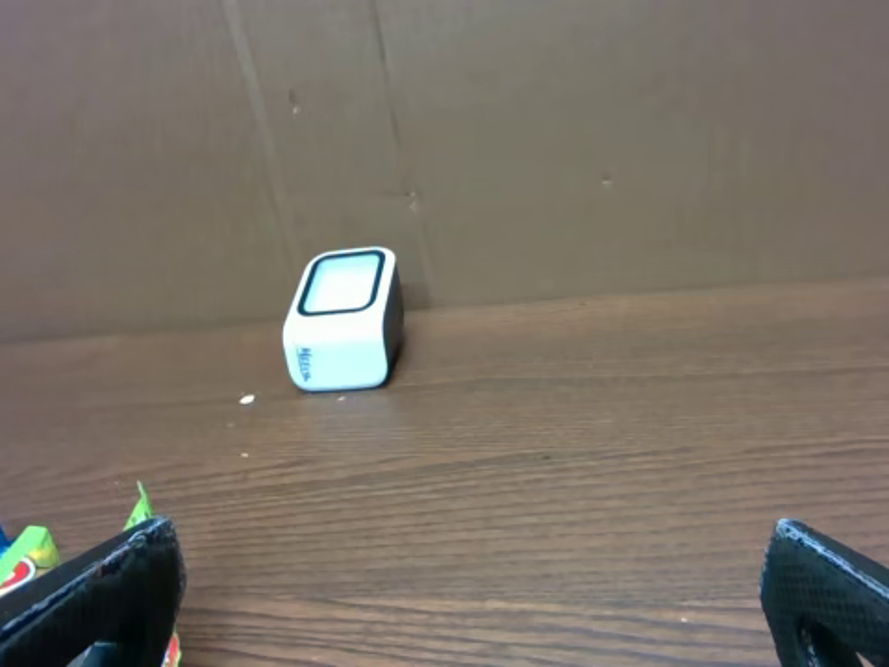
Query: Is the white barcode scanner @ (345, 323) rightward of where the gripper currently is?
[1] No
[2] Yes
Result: [1]
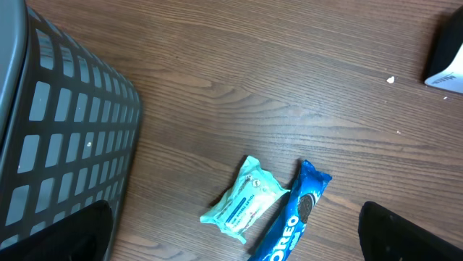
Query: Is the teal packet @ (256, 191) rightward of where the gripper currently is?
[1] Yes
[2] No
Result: [1]
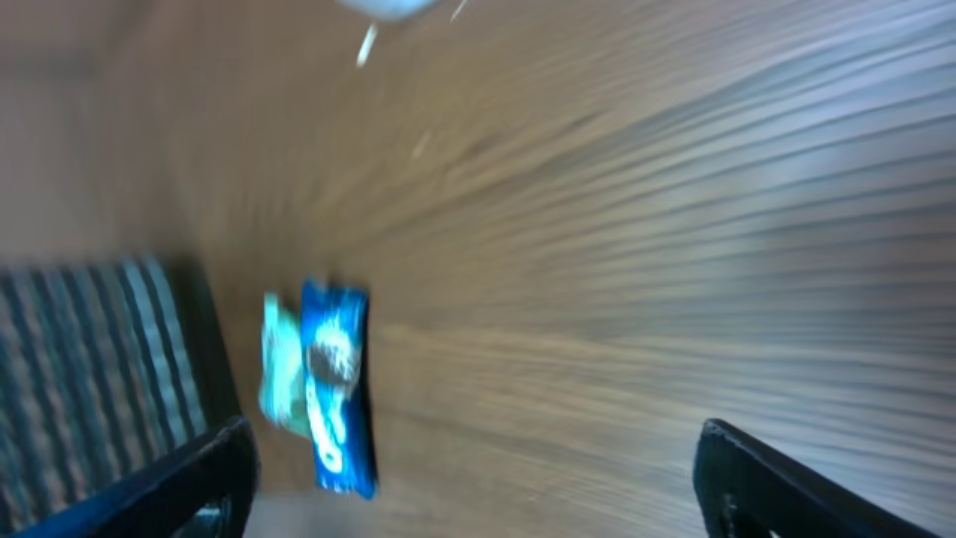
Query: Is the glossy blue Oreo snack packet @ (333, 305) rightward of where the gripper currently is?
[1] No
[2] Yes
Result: [1]
